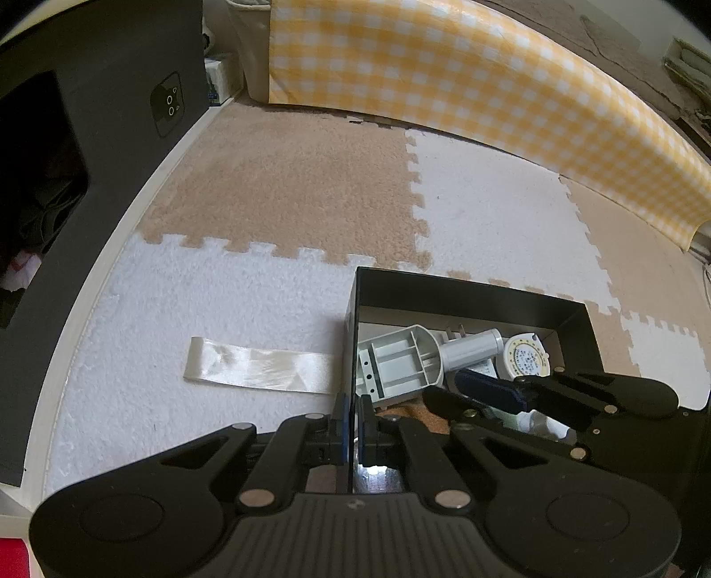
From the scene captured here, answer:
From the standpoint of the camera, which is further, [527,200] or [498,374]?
[527,200]

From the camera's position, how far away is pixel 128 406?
0.204 metres

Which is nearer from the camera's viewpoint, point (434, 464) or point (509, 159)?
point (434, 464)

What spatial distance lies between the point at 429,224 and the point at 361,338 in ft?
0.540

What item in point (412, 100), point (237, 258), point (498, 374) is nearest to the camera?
point (498, 374)

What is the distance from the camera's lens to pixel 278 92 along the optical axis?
39.6cm

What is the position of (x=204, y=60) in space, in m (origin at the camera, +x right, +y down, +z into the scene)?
(-0.238, -0.418, 0.360)

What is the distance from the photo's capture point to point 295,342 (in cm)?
25.3

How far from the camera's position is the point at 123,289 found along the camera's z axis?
0.817 feet

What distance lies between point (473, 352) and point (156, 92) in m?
0.435

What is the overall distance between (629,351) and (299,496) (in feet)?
1.411

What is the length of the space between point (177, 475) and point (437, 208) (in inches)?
14.46

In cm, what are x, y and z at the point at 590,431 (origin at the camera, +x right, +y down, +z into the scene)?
(10.8, 4.9, 11.8)

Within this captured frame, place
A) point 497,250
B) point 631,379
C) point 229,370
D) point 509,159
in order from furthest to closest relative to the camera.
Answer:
point 509,159 > point 497,250 > point 229,370 > point 631,379

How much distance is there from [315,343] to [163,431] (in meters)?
0.135

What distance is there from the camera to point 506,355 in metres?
0.254

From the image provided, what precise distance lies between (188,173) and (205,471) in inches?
15.02

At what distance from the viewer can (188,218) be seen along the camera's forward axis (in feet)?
0.982

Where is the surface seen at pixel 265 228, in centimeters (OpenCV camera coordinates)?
(-8.7, -9.3, 30.5)

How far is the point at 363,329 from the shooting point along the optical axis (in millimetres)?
262

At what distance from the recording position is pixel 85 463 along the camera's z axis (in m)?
0.174

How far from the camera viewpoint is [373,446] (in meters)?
0.100

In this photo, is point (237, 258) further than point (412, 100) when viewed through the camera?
No
